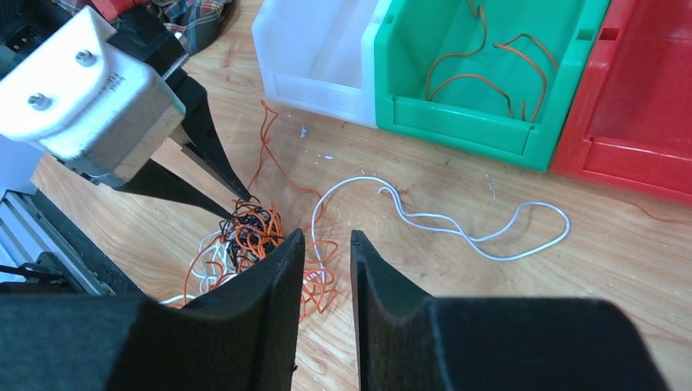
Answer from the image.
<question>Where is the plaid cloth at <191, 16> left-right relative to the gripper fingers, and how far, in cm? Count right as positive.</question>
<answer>-18.7</answer>
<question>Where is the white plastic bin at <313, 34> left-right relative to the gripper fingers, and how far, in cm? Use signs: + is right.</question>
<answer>-2.3</answer>
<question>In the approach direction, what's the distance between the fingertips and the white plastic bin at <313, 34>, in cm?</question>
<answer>25.8</answer>
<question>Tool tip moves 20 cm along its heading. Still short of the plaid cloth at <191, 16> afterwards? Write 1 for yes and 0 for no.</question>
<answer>1</answer>
